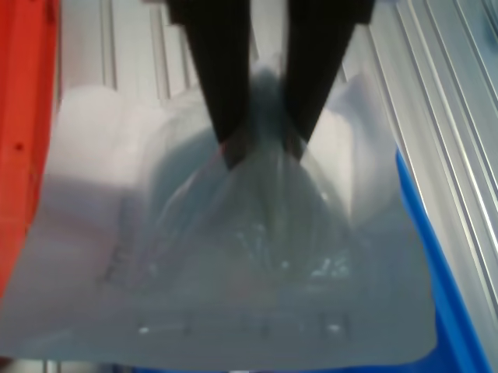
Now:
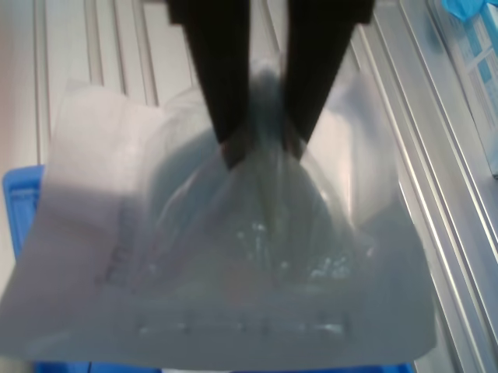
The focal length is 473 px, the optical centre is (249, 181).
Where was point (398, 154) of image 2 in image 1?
[456, 151]
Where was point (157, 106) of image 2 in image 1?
hidden
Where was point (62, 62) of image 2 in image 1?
[126, 53]
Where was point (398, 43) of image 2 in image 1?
[455, 38]
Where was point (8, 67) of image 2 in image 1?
[75, 57]
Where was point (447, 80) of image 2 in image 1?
out of view
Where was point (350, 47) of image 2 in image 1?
[407, 41]
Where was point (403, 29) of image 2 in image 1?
[460, 24]
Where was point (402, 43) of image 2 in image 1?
[460, 38]
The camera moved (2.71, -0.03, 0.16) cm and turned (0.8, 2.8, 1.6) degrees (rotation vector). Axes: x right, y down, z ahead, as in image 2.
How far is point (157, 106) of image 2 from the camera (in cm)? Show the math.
Match in image 1: hidden, so can't triangulate
Depth ≈ 38.3 cm
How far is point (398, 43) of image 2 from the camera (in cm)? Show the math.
Match in image 1: (455, 38)
Lens distortion: small
Corrected for the turn = (455, 38) rotated by (-0.8, -2.8, -1.6) degrees = (423, 43)
Shift in x = 423 - 398 = 25 px
Pixels from centre = 423 - 249 = 174 px
Depth = (focal length · move right - pixels from centre · move ahead) / shift = (473 · 2.71 - 174 · 0.16) / 25 = (1281.83 - 27.84) / 25 = 1253.99 / 25 = 50.2 cm
